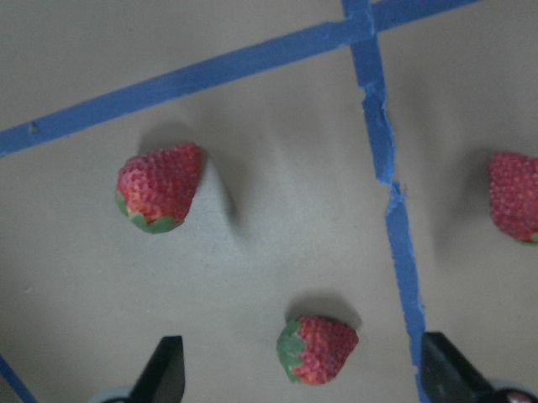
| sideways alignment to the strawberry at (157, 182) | left: 5.4 cm |
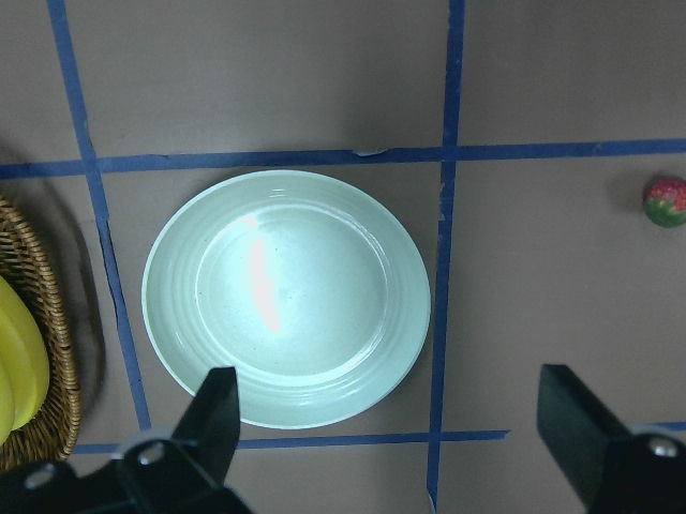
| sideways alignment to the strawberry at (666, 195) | right: 18.9 cm |
